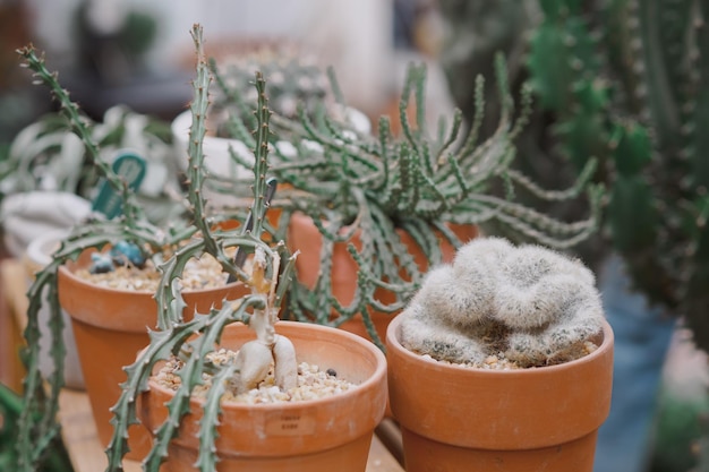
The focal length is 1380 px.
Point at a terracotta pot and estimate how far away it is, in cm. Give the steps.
Pixel: (117, 337)
Edge pixels: (101, 442), (128, 292)
Apparent size = sqrt((128 - 101)**2 + (442 - 292)**2) = 152 px
Actual size ~ 8.7 cm
Distance from the camera = focal length * actual size / apparent size = 1380 * 8.7 / 152 = 79.0 cm
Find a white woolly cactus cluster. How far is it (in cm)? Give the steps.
Pixel: (503, 306)
Edge pixels: (403, 312), (598, 299)
Apparent size = sqrt((598 - 403)**2 + (312 - 299)**2) = 195 px
Actual size ~ 9.8 cm
Distance from the camera = focal length * actual size / apparent size = 1380 * 9.8 / 195 = 69.4 cm
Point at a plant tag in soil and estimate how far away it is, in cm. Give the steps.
Pixel: (125, 172)
Edge pixels: (102, 212), (137, 154)
Apparent size = sqrt((137 - 102)**2 + (212 - 154)**2) = 68 px
Actual size ~ 4.5 cm
Distance from the camera = focal length * actual size / apparent size = 1380 * 4.5 / 68 = 91.3 cm
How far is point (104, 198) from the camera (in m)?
0.918
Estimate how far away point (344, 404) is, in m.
0.648
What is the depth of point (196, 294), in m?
0.767
